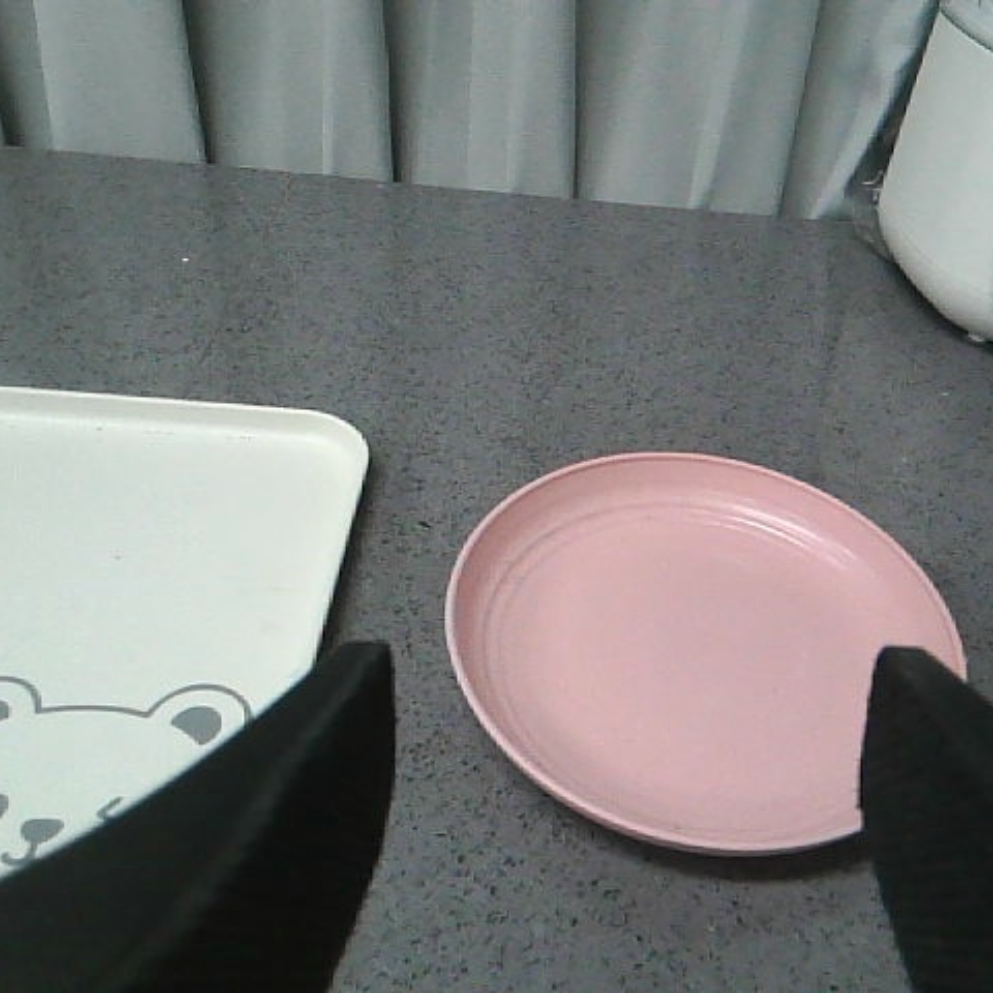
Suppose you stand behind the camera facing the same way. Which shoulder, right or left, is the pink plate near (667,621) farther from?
Left

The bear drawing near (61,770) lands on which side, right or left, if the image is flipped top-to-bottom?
Left

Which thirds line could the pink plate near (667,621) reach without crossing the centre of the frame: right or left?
Right

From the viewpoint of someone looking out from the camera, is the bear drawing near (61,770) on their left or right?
Left

